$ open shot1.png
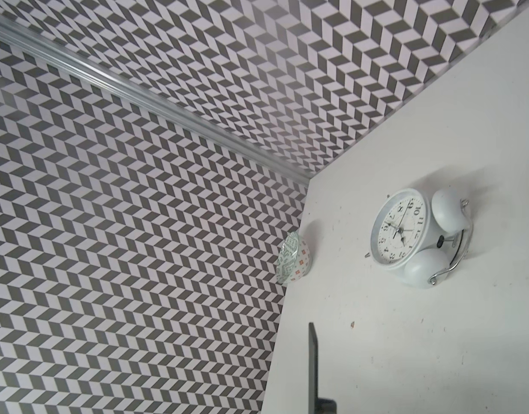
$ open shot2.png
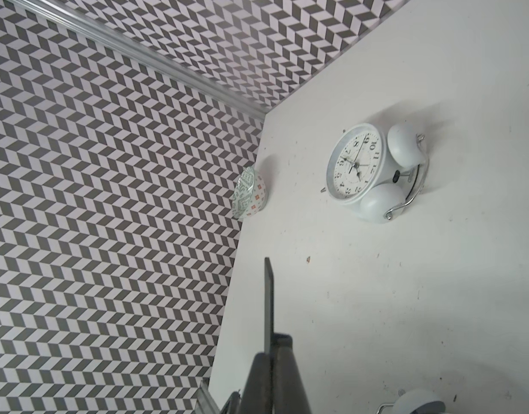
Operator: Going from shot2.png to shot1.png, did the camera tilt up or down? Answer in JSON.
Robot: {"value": "up"}
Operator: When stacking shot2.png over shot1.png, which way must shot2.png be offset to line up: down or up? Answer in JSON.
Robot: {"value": "down"}
